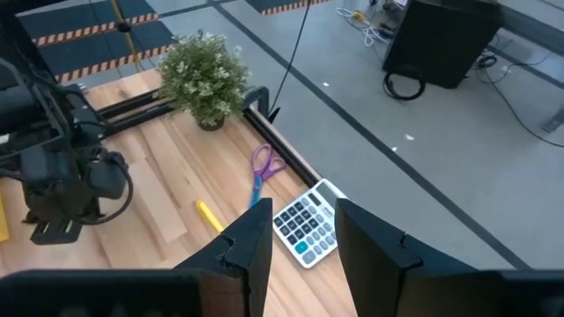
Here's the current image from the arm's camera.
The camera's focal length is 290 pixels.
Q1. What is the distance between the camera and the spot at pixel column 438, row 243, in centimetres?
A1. 150.7 cm

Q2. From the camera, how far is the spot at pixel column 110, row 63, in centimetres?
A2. 205.8 cm

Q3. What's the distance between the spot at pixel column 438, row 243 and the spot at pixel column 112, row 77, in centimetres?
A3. 229.2 cm

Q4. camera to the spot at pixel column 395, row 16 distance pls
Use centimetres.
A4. 295.4 cm

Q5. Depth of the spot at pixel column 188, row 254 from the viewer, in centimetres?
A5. 50.7 cm

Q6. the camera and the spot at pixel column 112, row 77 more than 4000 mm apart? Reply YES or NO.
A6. NO

